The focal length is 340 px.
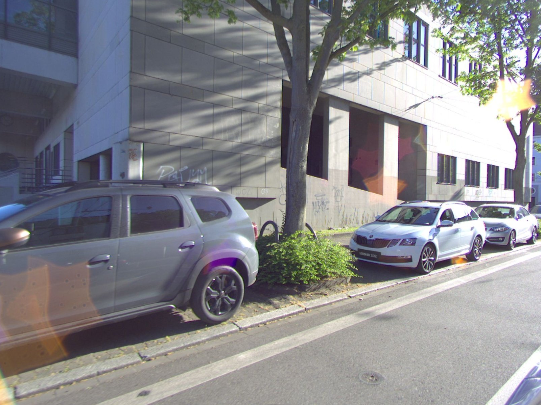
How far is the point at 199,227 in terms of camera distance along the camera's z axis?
3.87 meters

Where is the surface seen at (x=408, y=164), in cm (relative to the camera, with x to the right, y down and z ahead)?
(790, -209, 1898)

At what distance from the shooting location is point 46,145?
849 inches

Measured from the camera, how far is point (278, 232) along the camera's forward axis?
6.19 meters

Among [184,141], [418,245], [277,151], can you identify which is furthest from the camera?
[277,151]

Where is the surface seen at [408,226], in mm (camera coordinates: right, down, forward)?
(2963, 493, 7175)

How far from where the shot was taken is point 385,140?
15.5m

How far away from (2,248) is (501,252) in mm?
11377

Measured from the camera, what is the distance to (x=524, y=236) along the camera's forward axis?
11220 millimetres

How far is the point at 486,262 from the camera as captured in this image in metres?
8.16

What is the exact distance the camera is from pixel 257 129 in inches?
420

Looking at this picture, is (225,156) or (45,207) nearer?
(45,207)

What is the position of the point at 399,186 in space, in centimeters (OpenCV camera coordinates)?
(753, -90, 1943)

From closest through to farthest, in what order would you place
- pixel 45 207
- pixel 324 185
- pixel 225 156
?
1. pixel 45 207
2. pixel 225 156
3. pixel 324 185

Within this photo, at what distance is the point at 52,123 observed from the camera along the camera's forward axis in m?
19.4

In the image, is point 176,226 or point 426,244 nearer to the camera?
point 176,226

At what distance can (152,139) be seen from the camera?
8.57 meters

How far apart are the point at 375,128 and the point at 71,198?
1989 centimetres

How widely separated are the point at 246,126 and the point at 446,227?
6.19m

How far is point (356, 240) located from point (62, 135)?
15375mm

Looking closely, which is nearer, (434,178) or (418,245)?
(418,245)

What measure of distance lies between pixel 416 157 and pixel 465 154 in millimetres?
4696

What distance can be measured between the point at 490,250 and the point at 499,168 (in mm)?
19056
